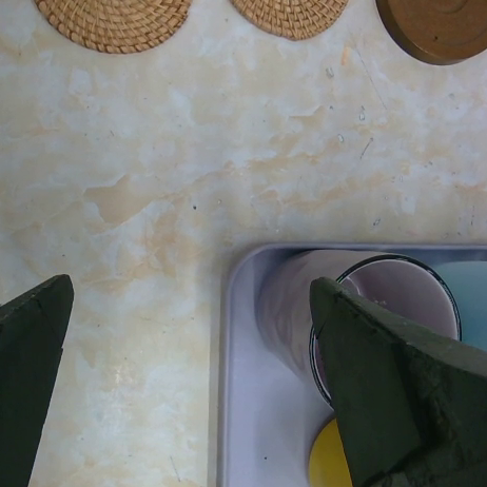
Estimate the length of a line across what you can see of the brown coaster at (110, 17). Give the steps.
Actual size ≈ 8.8 cm
Edge pixels: (45, 17), (186, 17)
Apparent size = 186 − 45 = 141 px
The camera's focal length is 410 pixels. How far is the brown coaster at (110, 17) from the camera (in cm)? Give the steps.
Distance from the camera = focal length × actual size ÷ apparent size = 410 × 8.8 ÷ 141 = 25.6 cm
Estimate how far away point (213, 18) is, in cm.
27.7
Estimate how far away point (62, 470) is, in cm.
26.7
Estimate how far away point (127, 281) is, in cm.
27.1
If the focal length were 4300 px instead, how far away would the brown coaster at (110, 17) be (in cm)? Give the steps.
Distance from the camera = focal length × actual size ÷ apparent size = 4300 × 8.8 ÷ 141 = 268.4 cm
